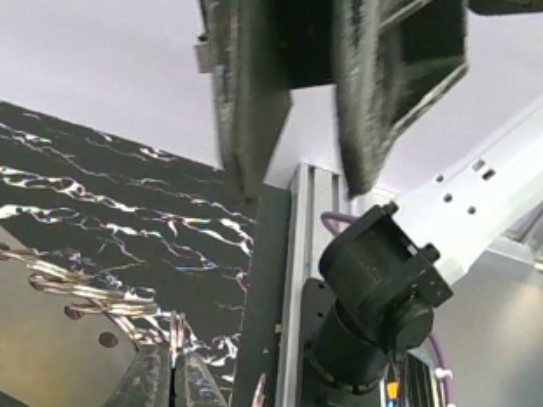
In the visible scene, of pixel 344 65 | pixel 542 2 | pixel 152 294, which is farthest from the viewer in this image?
pixel 152 294

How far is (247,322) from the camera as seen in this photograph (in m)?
0.606

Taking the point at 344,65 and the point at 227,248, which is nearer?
the point at 344,65

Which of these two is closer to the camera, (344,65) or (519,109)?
(344,65)

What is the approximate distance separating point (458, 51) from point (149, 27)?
0.592 meters

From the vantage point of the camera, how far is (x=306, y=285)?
2.138 feet

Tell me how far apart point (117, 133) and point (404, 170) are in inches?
13.49

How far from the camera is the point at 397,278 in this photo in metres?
0.480

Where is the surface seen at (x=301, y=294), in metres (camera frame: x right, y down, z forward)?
(0.027, 0.086, 0.649)

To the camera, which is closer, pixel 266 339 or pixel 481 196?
pixel 481 196

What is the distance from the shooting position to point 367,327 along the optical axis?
49.4 centimetres

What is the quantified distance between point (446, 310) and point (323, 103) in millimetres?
272

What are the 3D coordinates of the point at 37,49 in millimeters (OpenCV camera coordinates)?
(-262, -173, 759)

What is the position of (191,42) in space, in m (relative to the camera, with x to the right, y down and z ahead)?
(-0.087, -0.171, 0.746)

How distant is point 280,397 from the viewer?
547 mm

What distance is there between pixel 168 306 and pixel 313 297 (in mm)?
141

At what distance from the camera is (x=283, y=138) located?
0.835 m

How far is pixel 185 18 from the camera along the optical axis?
73.2 cm

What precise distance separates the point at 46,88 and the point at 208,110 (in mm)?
191

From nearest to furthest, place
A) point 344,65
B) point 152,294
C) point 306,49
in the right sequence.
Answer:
1. point 344,65
2. point 306,49
3. point 152,294

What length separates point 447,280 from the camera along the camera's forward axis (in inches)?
19.11

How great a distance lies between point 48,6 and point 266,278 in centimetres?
37.5

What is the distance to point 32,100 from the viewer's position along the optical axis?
79.0cm
